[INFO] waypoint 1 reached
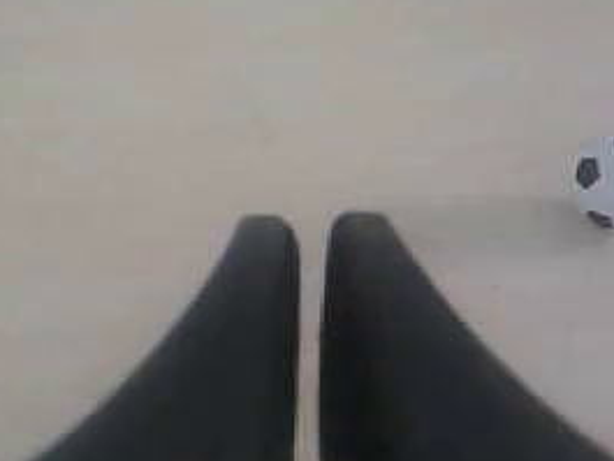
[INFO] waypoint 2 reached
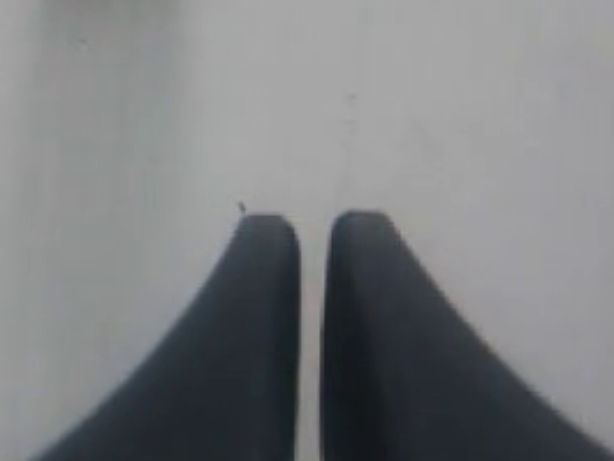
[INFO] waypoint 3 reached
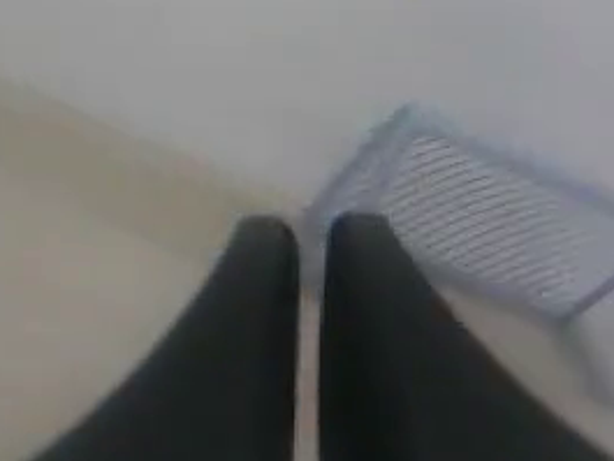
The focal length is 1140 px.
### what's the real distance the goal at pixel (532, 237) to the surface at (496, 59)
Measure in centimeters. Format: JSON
{"answer_cm": 12.2}

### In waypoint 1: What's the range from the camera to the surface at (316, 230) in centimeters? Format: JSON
{"answer_cm": 11.1}

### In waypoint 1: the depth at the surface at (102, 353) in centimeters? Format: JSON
{"answer_cm": 36.9}

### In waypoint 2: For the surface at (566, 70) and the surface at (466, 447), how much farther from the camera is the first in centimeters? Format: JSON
{"answer_cm": 10.5}

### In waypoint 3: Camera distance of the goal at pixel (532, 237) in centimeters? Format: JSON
{"answer_cm": 75.0}

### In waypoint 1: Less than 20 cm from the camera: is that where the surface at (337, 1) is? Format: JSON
{"answer": false}

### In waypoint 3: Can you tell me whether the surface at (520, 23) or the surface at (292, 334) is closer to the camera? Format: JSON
{"answer": "surface at (292, 334)"}

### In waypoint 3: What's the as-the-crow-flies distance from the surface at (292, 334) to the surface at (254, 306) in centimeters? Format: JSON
{"answer_cm": 0.5}

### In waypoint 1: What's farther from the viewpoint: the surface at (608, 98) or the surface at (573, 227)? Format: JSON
{"answer": "surface at (608, 98)"}

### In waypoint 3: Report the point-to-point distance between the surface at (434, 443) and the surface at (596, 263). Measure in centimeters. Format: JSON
{"answer_cm": 71.0}

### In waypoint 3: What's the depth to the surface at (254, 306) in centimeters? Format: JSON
{"answer_cm": 9.5}

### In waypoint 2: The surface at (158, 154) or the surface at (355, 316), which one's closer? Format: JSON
{"answer": "surface at (355, 316)"}

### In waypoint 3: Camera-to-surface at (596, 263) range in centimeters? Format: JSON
{"answer_cm": 76.1}

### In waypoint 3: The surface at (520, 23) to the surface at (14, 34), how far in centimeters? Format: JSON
{"answer_cm": 30.7}

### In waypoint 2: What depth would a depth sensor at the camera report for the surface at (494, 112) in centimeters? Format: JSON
{"answer_cm": 18.4}

